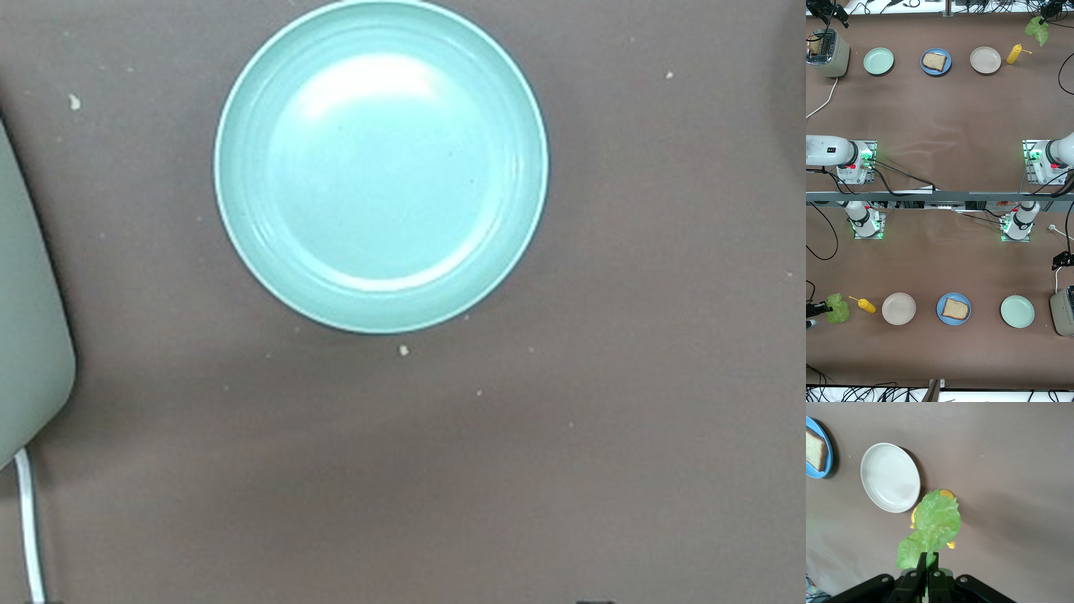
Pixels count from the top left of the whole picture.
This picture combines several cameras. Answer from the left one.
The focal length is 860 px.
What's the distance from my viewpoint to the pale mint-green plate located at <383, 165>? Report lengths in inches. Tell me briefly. The pale mint-green plate located at <383, 165> lies at roughly 20.9 inches from the camera.
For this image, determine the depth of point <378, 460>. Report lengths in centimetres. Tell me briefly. From the viewpoint of this photo, point <378, 460> is 57.1 centimetres away.
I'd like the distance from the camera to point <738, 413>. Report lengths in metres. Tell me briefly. The camera is separated from point <738, 413> by 0.584 metres.
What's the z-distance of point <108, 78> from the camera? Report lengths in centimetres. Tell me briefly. Point <108, 78> is at a depth of 51.1 centimetres.
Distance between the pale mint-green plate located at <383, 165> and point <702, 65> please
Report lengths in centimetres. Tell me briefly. The estimated distance from point <702, 65> to the pale mint-green plate located at <383, 165> is 20.9 centimetres.
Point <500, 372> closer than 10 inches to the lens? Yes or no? no
